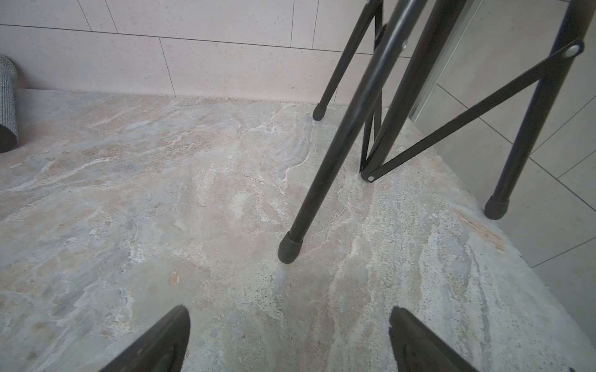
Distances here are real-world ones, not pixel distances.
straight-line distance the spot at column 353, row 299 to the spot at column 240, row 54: 40.6 cm
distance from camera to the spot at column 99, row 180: 24.0 cm
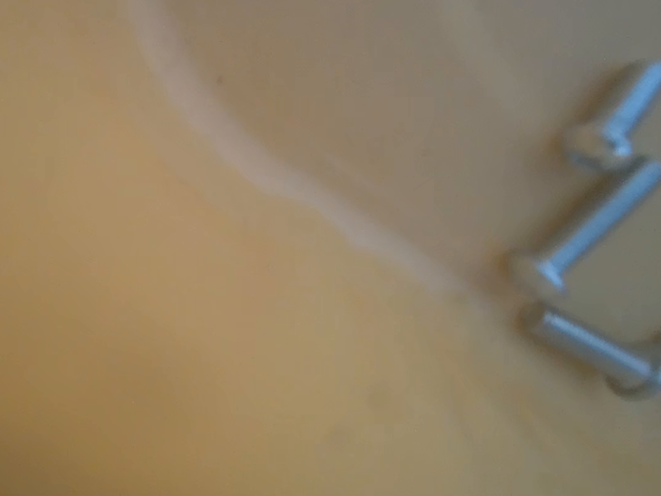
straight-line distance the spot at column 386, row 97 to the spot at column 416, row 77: 0.6 cm
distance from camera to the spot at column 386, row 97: 7.6 cm
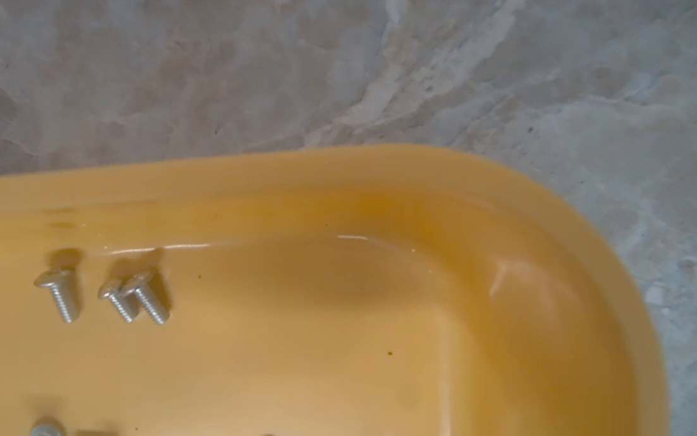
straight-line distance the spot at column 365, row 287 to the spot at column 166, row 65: 8.9 cm
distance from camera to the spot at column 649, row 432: 7.8 cm
